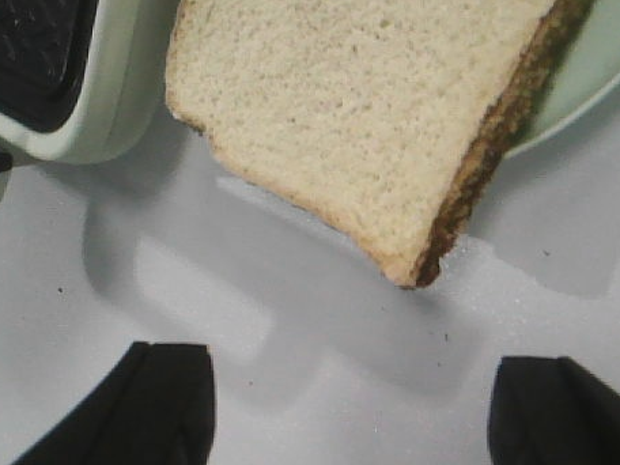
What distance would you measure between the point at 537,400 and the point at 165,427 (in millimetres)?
53

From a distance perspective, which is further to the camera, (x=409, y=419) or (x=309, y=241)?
(x=309, y=241)

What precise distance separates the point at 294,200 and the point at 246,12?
2.73 inches

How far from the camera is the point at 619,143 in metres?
0.177

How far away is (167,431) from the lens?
0.089 meters

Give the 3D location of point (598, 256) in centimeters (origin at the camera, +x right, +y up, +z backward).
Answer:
(8.0, -0.7, -18.0)

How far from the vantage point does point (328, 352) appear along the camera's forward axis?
24.4cm

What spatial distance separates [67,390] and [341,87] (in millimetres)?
249

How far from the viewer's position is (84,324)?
351 mm

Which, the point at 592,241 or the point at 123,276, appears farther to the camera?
the point at 123,276

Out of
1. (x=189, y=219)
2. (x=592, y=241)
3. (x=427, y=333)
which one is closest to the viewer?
(x=592, y=241)

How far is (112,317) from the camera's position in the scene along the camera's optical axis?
335 millimetres

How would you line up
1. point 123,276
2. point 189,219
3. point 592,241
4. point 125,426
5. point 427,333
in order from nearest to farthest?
point 125,426 < point 592,241 < point 427,333 < point 189,219 < point 123,276

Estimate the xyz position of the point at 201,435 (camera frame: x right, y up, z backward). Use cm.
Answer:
(-1.6, -3.1, -10.3)

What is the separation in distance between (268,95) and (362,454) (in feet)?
0.416

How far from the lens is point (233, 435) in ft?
0.907

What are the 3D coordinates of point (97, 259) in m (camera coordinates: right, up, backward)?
(-0.107, -0.013, -0.345)

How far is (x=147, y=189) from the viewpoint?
31.9cm

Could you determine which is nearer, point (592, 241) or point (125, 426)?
point (125, 426)

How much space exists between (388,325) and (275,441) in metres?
0.072

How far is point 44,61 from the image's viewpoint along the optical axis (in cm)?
26.9

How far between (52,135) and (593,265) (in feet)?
0.643

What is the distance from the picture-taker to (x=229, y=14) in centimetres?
23.1
